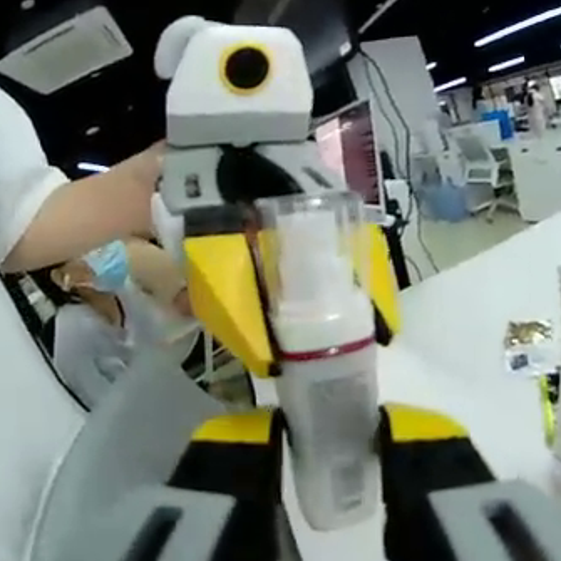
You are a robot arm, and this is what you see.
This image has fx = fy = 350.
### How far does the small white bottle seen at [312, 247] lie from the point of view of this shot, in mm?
~81 millimetres.

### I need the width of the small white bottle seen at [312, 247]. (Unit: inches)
~1.0 inches.

